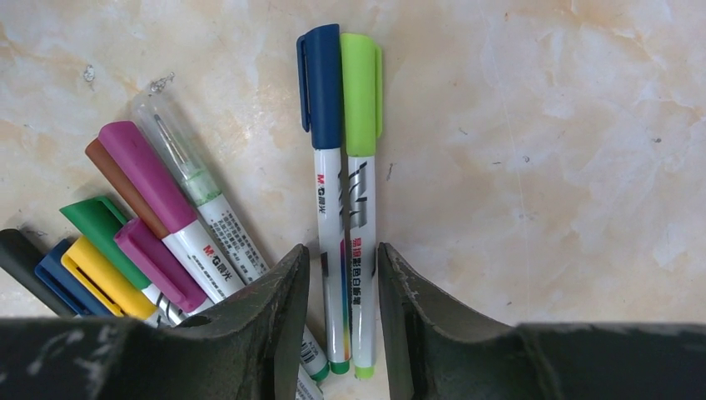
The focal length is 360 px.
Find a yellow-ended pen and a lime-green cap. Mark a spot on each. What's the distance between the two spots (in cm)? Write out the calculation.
Yellow-ended pen: pixel (84, 262), depth ≈ 13.6 cm
Lime-green cap: pixel (361, 53), depth ≈ 12.2 cm
Gap in the image plane ≈ 12.8 cm
Depth gap = 13.6 - 12.2 = 1.4 cm
Straight-line distance = sqrt(gap in the image plane^2 + depth gap^2) = sqrt(12.8^2 + 1.4^2) = 12.9 cm
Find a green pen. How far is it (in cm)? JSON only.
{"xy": [94, 214], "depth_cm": 13.3}
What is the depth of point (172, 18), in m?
0.124
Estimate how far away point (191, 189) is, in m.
0.131
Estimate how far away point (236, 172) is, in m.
0.140
